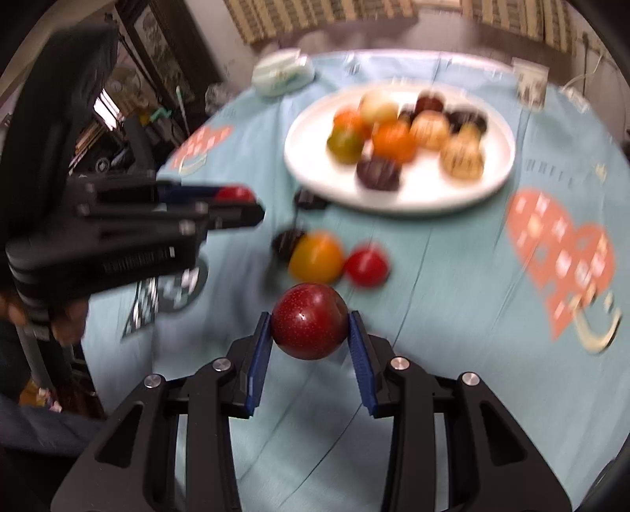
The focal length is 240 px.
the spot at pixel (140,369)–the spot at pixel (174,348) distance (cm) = 6.3
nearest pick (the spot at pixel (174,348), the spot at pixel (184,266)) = spot at pixel (184,266)
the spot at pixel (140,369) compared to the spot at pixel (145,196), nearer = spot at pixel (145,196)
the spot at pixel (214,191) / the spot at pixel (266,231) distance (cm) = 8.7
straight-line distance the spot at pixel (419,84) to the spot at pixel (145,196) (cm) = 35.9
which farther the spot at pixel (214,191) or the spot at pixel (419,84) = spot at pixel (419,84)
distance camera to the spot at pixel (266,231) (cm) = 23.6
